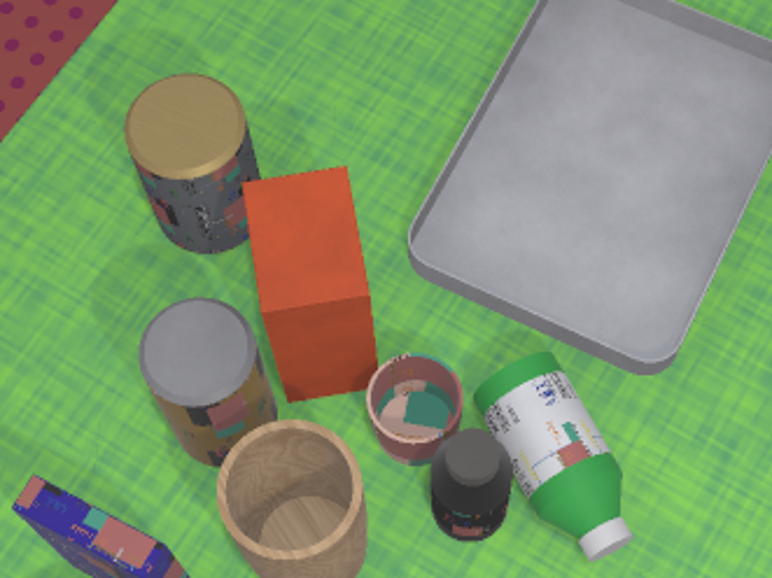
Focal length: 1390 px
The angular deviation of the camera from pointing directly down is 25 degrees.
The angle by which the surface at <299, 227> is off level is 0 degrees.
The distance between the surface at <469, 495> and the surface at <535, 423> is 2.8 in.
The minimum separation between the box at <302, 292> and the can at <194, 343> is 0.3 in.
